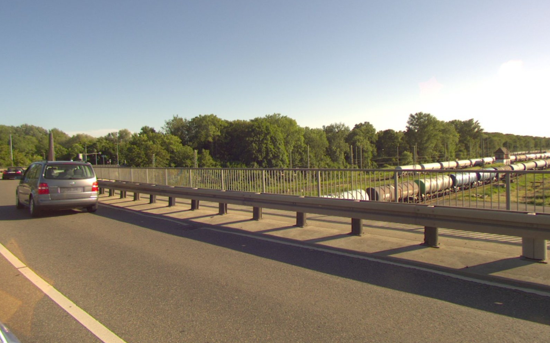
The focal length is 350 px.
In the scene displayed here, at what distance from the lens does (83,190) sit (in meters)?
9.29

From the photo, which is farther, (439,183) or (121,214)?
(121,214)

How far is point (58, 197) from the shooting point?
8824 mm

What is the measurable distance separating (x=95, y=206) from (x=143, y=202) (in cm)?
284

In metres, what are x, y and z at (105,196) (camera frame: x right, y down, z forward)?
(-4.70, 0.67, 9.57)

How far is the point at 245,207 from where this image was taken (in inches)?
393

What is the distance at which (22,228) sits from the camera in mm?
8190

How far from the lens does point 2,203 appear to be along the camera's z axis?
45.6 feet

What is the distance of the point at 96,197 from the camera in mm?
9418

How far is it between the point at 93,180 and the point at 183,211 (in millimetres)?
2524

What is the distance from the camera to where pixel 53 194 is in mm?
8810

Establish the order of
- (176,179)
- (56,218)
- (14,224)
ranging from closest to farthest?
(14,224) < (56,218) < (176,179)

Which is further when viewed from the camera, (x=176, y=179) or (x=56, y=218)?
(x=176, y=179)

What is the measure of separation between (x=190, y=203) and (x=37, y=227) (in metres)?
4.33

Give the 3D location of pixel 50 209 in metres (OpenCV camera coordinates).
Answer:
(-5.69, 0.94, 8.75)

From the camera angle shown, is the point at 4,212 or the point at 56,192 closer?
the point at 56,192

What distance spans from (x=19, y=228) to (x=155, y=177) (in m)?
9.59

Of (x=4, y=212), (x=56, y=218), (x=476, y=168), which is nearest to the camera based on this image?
(x=476, y=168)

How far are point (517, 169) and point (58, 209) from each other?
1065cm

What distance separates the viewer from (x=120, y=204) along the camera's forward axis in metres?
12.4

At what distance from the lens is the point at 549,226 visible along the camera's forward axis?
4455mm

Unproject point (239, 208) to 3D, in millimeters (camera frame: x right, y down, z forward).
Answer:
(-1011, 1020, 9768)

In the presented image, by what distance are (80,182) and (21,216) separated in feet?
8.84
